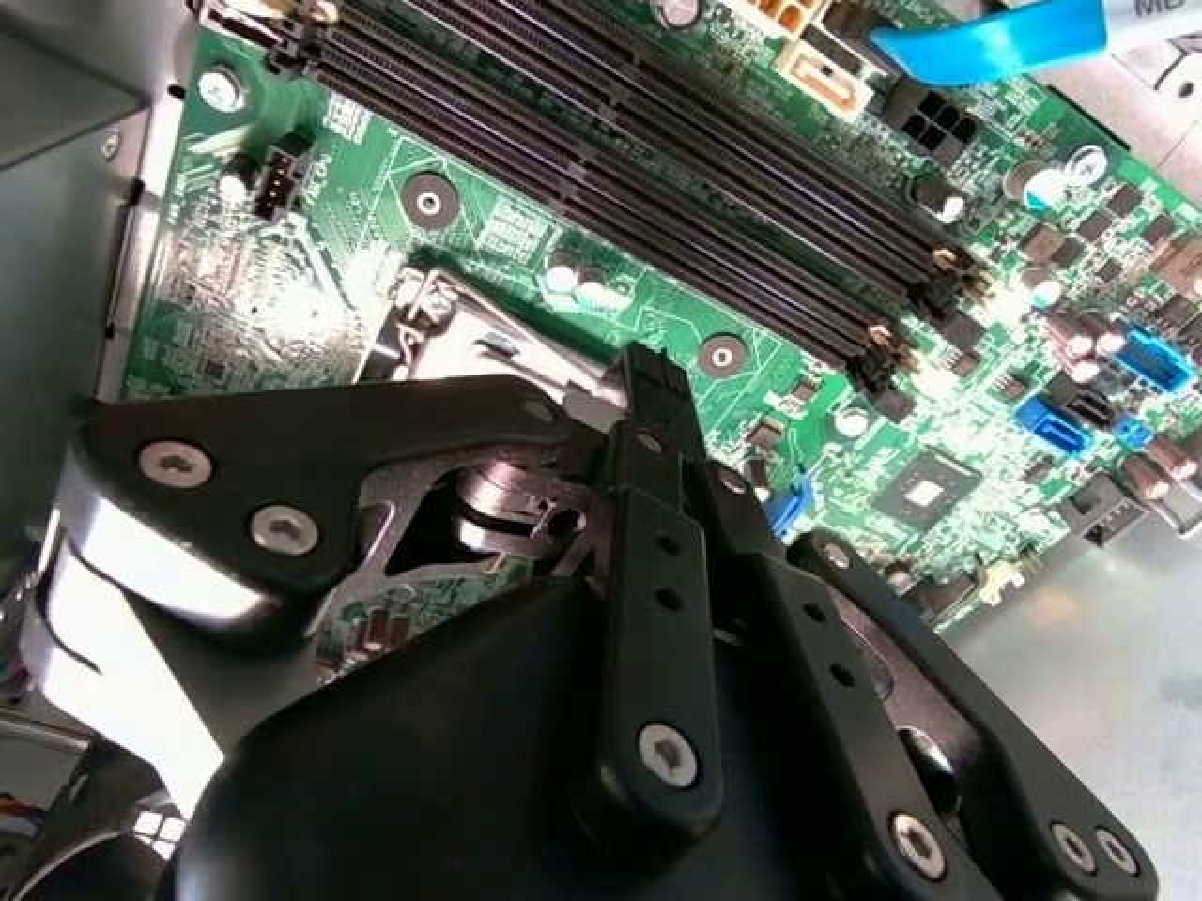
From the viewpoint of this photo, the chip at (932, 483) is 20.0 centimeters away.
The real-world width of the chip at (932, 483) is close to 2.2 centimeters.
